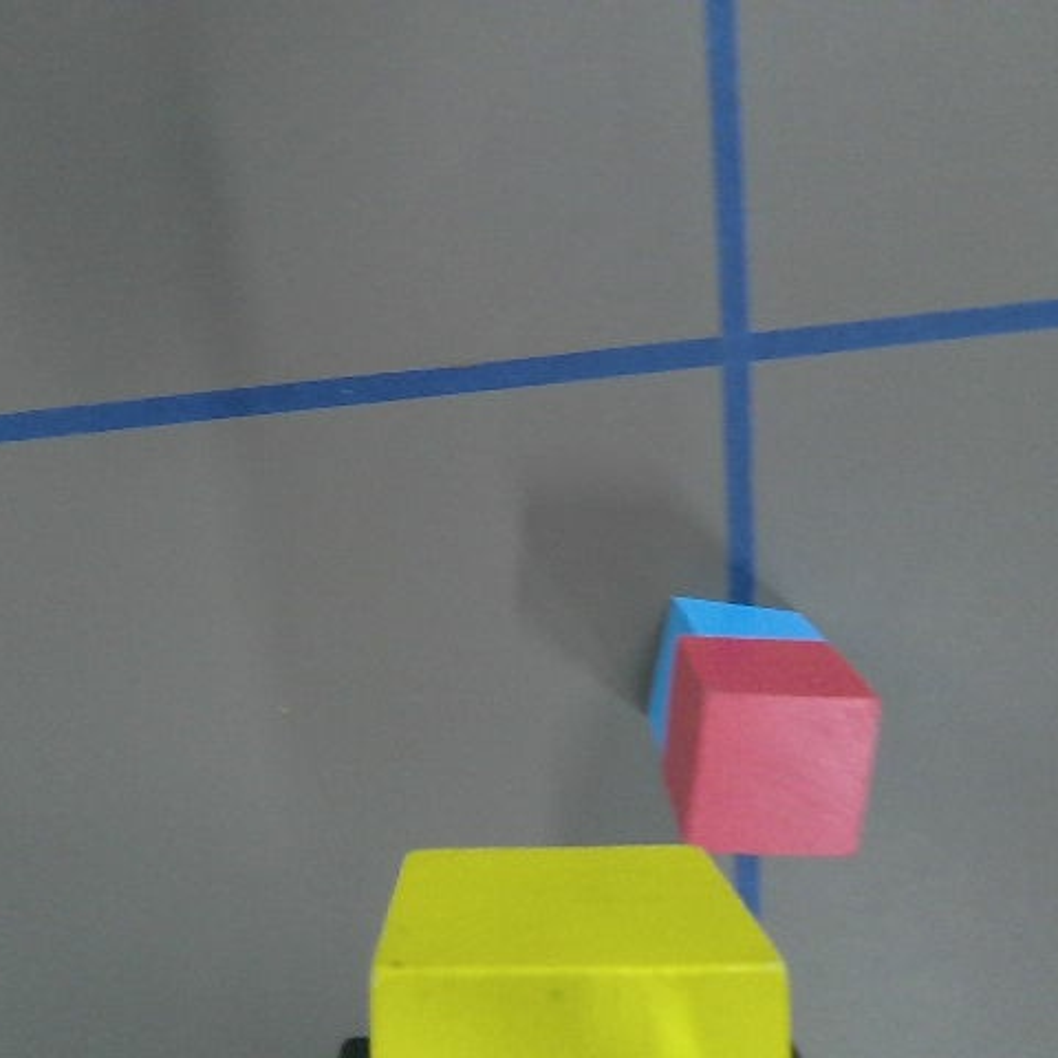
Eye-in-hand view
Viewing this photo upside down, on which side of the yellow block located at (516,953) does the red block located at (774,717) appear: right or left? left
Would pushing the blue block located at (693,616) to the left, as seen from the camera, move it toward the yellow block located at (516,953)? yes
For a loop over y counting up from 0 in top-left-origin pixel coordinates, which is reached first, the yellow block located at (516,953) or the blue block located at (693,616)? the blue block
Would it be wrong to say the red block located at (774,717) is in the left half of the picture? yes
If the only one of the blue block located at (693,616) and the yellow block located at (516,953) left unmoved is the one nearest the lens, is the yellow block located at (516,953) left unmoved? yes
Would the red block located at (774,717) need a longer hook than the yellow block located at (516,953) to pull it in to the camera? yes
